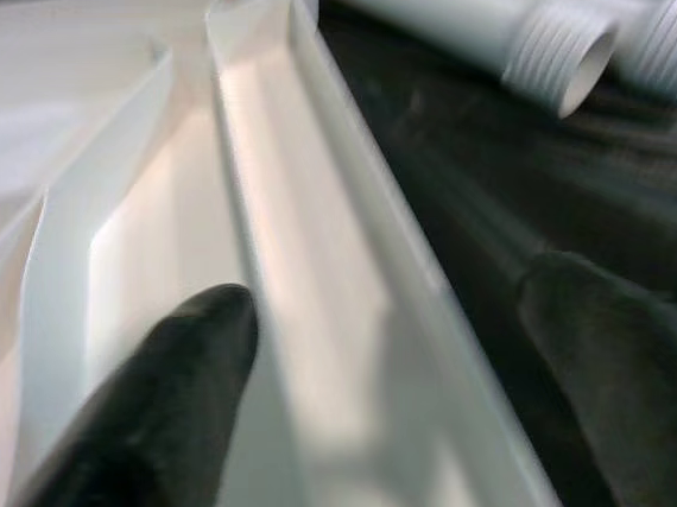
dist pixel [633, 375] to pixel [92, 258]? Measure in centimeters.

17.1 cm.

Need depth of pixel [633, 375] from the camera. Measure in centimeters.

6.9 cm.

What's the straight distance from pixel [120, 374] over to pixel [374, 337]? Measure in centimeters.

8.6 cm.

Find which of pixel [343, 435] and pixel [580, 410] lies farther from the camera.

Pixel [343, 435].

